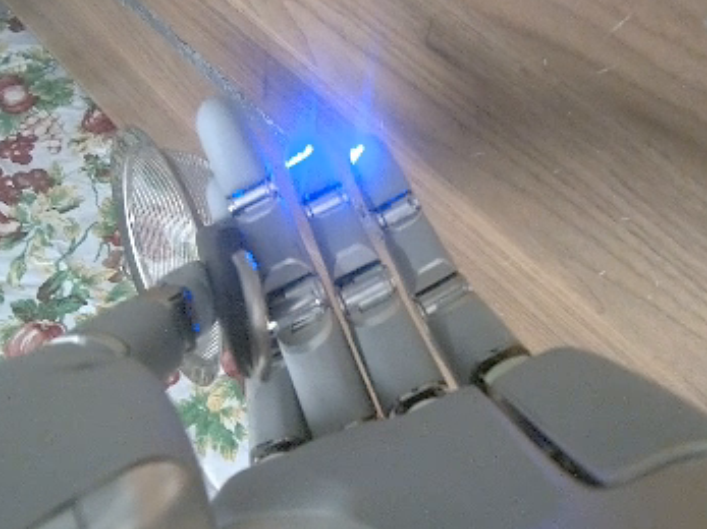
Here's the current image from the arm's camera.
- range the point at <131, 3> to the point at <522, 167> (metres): 0.398
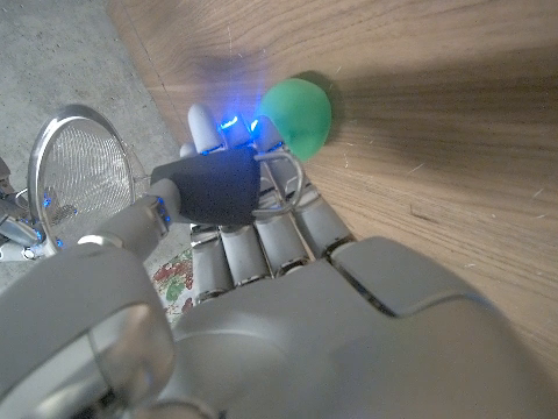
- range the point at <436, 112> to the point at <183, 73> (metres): 0.475
